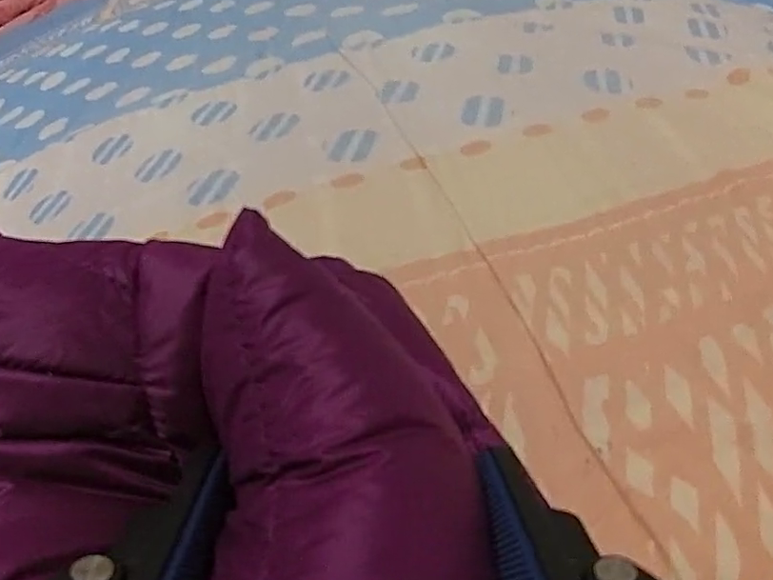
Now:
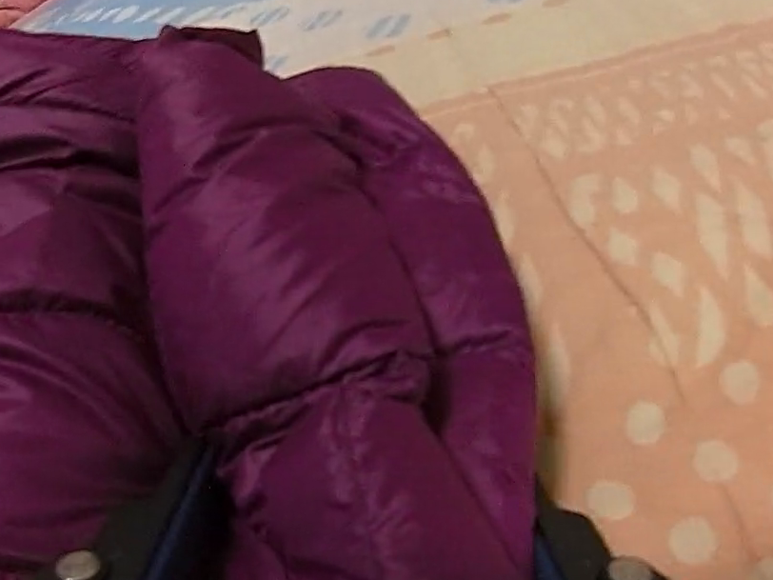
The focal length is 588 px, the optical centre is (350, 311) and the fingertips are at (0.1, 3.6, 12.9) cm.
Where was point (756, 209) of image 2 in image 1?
[766, 419]
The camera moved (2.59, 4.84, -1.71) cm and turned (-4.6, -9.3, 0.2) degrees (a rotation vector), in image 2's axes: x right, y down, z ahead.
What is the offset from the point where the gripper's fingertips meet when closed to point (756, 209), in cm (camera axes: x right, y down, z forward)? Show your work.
Match in image 1: (766, 419)
Lens distortion: too large to triangulate
Estimated depth ~ 13.2 cm
Right of the camera ~ 11.2 cm
Down from the camera ~ -2.8 cm
Offset = (right, down, depth) - fingertips = (11.2, -2.8, 13.2) - (0.1, 3.6, 12.9) = (11.1, -6.4, 0.3) cm
Would closing now pinch that exact spot? no
